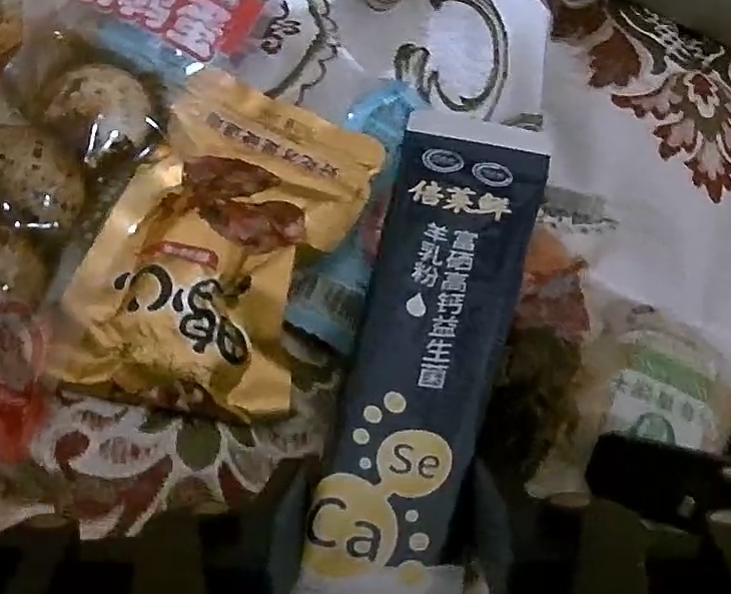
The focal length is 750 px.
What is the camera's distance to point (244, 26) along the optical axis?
0.20m

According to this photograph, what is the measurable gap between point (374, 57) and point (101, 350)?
4.98 inches

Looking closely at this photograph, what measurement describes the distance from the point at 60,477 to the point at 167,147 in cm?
8.8

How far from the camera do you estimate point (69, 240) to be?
6.59 inches

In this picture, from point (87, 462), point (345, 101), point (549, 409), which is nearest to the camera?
point (87, 462)

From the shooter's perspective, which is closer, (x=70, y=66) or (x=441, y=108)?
(x=70, y=66)

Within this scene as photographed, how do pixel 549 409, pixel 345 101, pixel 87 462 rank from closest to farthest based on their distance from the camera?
pixel 87 462, pixel 549 409, pixel 345 101

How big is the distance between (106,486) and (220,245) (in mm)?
65

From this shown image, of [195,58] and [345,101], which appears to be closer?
[195,58]

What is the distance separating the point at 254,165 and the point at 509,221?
8.0cm

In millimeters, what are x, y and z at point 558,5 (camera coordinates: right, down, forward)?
(79, -120, 281)

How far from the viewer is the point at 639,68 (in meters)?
0.28

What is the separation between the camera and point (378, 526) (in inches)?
5.58

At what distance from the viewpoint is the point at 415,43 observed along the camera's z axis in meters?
0.24

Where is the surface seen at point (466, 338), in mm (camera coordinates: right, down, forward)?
(21, 9, 154)

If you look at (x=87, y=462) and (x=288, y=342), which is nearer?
(x=87, y=462)

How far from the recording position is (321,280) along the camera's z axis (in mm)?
195

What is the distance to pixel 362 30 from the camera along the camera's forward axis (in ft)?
0.78

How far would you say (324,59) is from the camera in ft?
0.72

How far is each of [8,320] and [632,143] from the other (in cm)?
22.6

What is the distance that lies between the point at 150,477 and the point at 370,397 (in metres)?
0.05

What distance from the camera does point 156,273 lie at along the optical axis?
0.17 metres

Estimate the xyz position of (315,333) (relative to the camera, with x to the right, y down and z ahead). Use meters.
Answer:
(-0.013, 0.009, 0.190)
